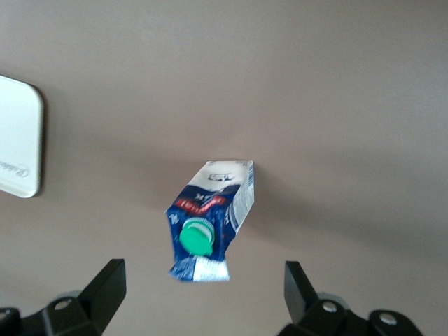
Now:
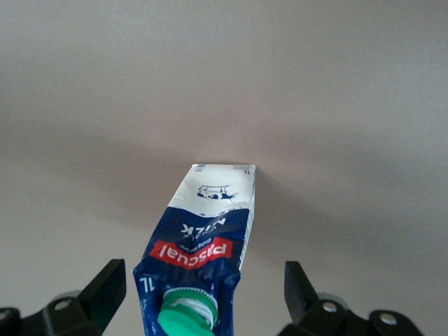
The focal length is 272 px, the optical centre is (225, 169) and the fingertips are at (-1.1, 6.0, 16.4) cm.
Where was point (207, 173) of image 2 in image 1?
[216, 166]
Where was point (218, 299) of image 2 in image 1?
[214, 227]
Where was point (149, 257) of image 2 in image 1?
[174, 205]
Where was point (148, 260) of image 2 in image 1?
[174, 207]
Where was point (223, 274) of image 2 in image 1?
[216, 212]
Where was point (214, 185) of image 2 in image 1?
[220, 173]
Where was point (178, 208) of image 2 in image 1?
[193, 185]
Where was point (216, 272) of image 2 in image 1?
[212, 211]
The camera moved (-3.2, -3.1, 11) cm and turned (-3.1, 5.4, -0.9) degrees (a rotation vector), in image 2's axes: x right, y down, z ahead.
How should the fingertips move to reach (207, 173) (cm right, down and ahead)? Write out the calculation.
Same point in image 1: (216, 166)
Lens distortion: small
Corrected for the turn = (216, 166) rotated by (3.1, -5.4, 0.9) degrees = (190, 151)
Shift in y = 151 − 173 = -22 px
Pixels from centre = 151 − 169 = -18 px
Depth = (focal length × move down − pixels from centre × move ahead) ÷ shift = (272 × (-3.1) − (-18) × 11) ÷ (-22) = (-843.2 − (-198)) ÷ (-22) = -645.2 ÷ (-22) = 29.3 cm
Right of the camera = (x − centre x) × depth ÷ focal length = (207 − 225) × 29.3 ÷ 272 = -1.9 cm
Down from the camera = (y − centre y) × depth ÷ focal length = (173 − 169) × 29.3 ÷ 272 = 0.4 cm
From the fingertips = (right, down, depth) − fingertips = (-1.9, 0.4, 29.3) − (-1.1, 6.0, 16.4) = (-0.8, -5.6, 12.9) cm
Is that point where the fingertips would close? no
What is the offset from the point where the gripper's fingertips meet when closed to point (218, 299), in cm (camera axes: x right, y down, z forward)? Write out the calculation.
Same point in image 1: (214, 227)
Lens distortion: small
Corrected for the turn = (214, 227) rotated by (3.1, -5.4, 0.9) degrees = (188, 212)
Shift in y = 212 − 299 = -87 px
Pixels from centre = 212 − 169 = 43 px
Depth = (focal length × move down − pixels from centre × move ahead) ÷ shift = (272 × (-3.1) − 43 × 11) ÷ (-87) = (-843.2 − 473) ÷ (-87) = -1316.2 ÷ (-87) = 15.1 cm
Right of the camera = (x − centre x) × depth ÷ focal length = (218 − 225) × 15.1 ÷ 272 = -0.4 cm
Down from the camera = (y − centre y) × depth ÷ focal length = (299 − 169) × 15.1 ÷ 272 = 7.2 cm
From the fingertips = (right, down, depth) − fingertips = (-0.4, 7.2, 15.1) − (-1.1, 6.0, 16.4) = (0.7, 1.2, -1.3) cm
Is that point where the fingertips would close? maybe
